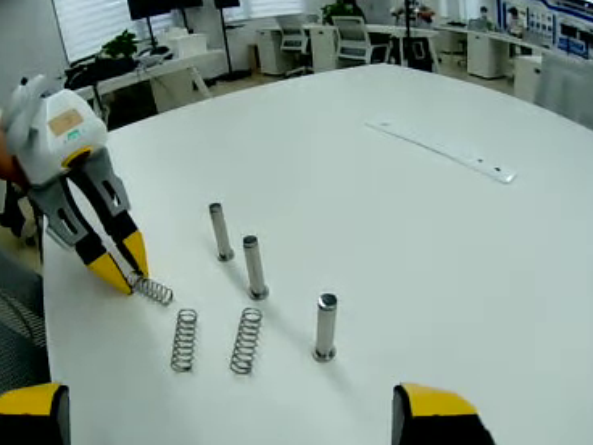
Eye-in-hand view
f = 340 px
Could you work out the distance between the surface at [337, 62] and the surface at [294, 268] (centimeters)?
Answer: Roughly 383.9 cm
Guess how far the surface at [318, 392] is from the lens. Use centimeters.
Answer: Roughly 20.8 cm
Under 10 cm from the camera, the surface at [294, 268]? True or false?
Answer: False
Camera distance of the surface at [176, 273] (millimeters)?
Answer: Roughly 312 mm
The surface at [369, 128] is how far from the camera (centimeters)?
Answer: Roughly 60.1 cm
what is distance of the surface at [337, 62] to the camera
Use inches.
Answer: Roughly 142.3 in
